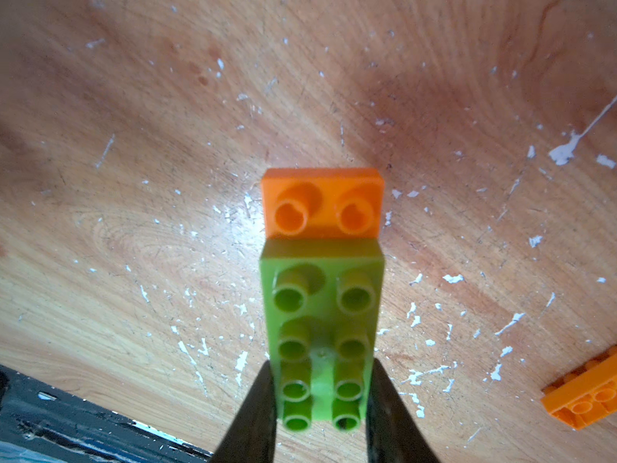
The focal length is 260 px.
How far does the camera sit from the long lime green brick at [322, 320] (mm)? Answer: 76 millimeters
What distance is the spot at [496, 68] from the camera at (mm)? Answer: 101 millimeters
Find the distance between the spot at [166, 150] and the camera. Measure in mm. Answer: 130 millimeters
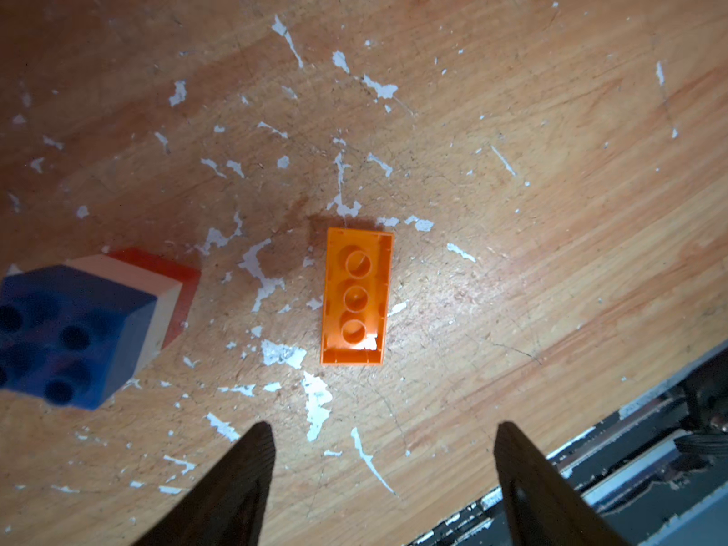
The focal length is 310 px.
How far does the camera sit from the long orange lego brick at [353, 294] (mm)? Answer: 153 millimeters
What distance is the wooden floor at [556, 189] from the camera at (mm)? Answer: 166 millimeters
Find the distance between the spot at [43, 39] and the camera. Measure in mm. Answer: 128 millimeters
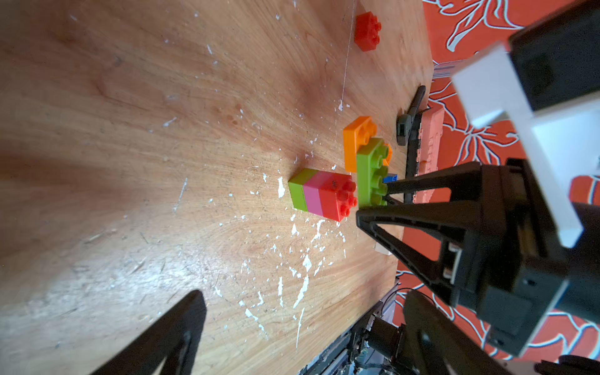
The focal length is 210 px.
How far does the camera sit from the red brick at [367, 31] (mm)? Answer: 275 millimeters
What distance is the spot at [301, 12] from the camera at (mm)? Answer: 201 millimeters
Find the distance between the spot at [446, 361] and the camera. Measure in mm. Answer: 66 millimeters
